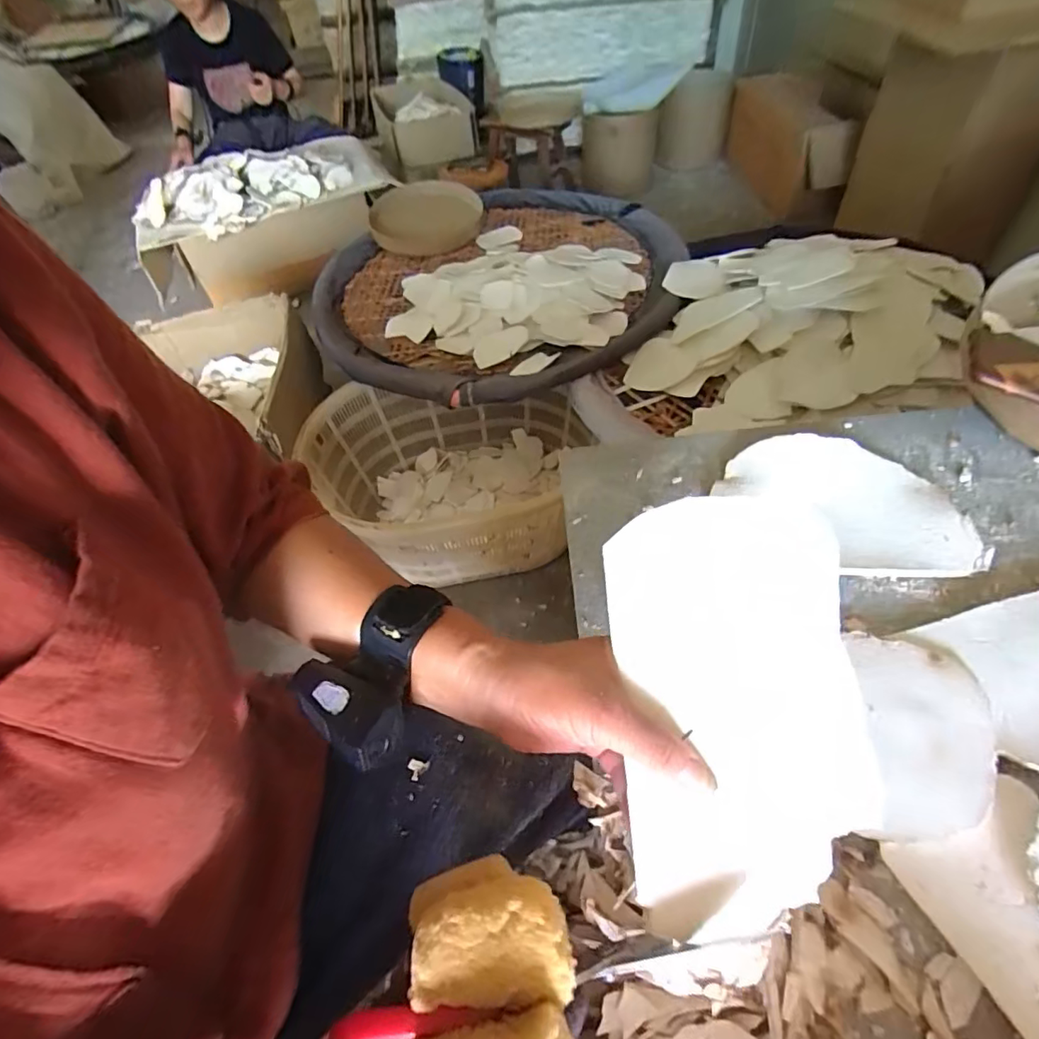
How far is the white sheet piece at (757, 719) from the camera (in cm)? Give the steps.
Edges: (715, 496), (760, 933)
Real size ≈ 22.1 cm
Apparent size = sqrt((760 - 715)^2 + (933 - 496)^2) = 439 px
Focal length ≈ 540 px
Depth = focal length * real size / apparent size = 540 * 22.1 / 439 = 27.2 cm
